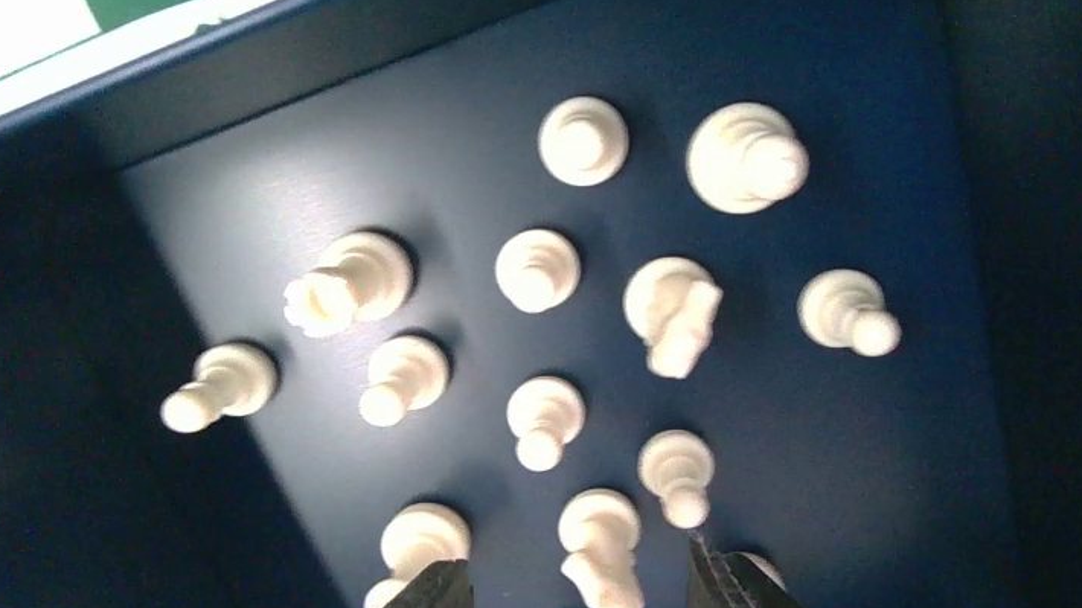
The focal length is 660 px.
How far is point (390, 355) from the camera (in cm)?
13.3
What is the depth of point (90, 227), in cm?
13.2
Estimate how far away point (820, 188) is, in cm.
12.6
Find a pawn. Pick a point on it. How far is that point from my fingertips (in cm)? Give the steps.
Where the fingertips would meet: at (593, 595), depth ≈ 9.5 cm
Pawn: at (229, 387), depth ≈ 13.2 cm
Forward = object depth − fingertip depth = 13.2 − 9.5 = 3.7 cm
Right of the fingertips ≈ -7.3 cm
Down from the fingertips ≈ -2.9 cm
Distance = √(forward² + right² + down²) = √(3.7² + (-7.3)² + (-2.9)²) = 8.7 cm
